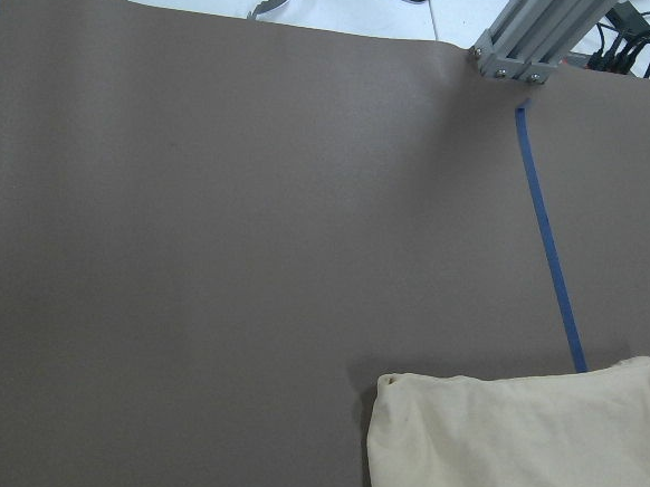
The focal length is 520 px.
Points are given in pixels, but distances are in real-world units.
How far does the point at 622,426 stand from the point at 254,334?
23.7 centimetres

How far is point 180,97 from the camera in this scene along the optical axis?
1.164 feet

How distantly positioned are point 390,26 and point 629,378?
431 mm

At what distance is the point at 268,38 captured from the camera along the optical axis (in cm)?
39.4

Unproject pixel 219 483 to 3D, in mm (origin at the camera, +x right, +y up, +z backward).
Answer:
(-55, -126, -273)

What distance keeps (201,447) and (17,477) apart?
8.7 cm

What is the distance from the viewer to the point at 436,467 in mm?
294

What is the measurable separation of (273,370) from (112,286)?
10.3 cm

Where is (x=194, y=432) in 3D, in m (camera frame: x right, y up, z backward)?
(-0.070, -0.101, -0.279)

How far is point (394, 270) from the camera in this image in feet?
1.14

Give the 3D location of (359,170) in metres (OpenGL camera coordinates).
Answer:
(0.024, 0.052, -0.371)

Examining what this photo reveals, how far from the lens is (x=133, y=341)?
289 mm

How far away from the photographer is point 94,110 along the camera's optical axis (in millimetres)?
335

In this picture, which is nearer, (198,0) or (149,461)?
(149,461)

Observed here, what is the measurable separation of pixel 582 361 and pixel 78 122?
37.2cm

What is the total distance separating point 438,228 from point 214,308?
16.7cm

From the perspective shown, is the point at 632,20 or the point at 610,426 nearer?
the point at 610,426

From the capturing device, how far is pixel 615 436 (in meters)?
0.32

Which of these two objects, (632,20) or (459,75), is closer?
(459,75)

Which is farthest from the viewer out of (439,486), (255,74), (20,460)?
(255,74)

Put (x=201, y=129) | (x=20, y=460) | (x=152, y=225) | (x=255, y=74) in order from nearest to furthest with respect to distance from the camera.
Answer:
1. (x=20, y=460)
2. (x=152, y=225)
3. (x=201, y=129)
4. (x=255, y=74)

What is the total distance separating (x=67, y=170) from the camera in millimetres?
315

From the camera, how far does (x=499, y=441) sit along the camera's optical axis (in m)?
0.30
